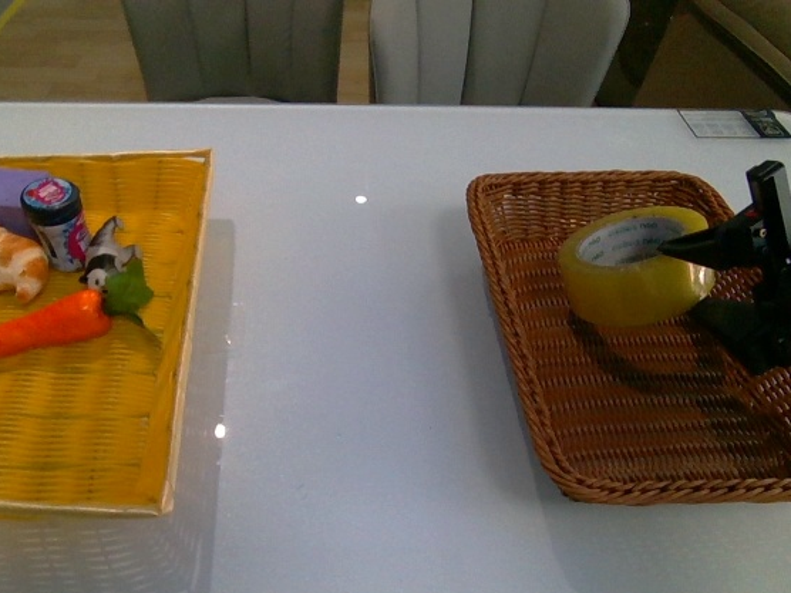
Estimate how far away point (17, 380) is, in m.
0.481
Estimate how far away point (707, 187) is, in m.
0.561
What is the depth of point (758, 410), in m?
0.457
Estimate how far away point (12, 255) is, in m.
0.518
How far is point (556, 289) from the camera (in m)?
0.533
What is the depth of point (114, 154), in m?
0.583
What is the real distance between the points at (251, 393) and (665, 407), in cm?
34.8
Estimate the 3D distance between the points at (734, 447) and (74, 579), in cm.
50.3
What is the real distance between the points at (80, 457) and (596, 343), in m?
0.446
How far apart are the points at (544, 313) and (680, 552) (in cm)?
22.1
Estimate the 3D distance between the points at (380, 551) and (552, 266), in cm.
32.7
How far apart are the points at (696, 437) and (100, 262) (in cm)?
53.4
